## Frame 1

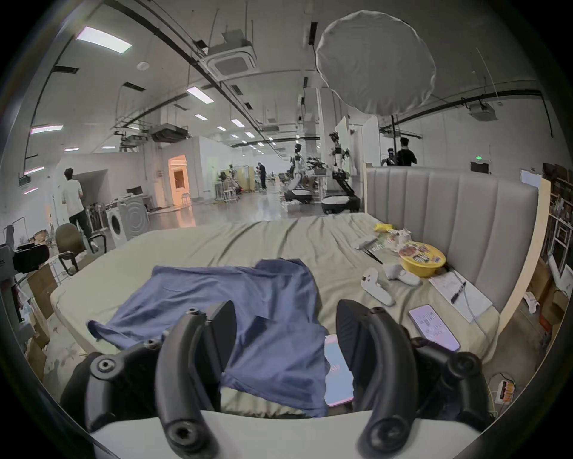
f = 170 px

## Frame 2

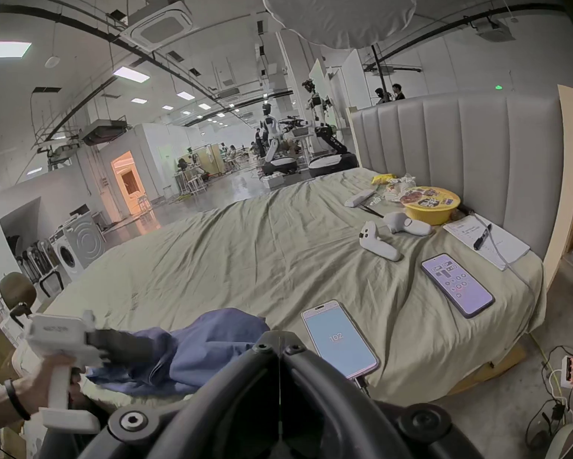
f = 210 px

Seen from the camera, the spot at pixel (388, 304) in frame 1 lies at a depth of 36.3 cm.
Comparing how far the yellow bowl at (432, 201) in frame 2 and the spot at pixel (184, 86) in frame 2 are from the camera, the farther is the spot at pixel (184, 86) in frame 2.
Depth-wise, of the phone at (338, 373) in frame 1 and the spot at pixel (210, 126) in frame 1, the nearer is the phone at (338, 373) in frame 1.
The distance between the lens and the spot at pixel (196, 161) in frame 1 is 639.3 cm.
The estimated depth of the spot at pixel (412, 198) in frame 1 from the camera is 64.1 cm.
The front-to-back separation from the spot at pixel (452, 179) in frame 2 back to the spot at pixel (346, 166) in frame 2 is 233.1 cm.
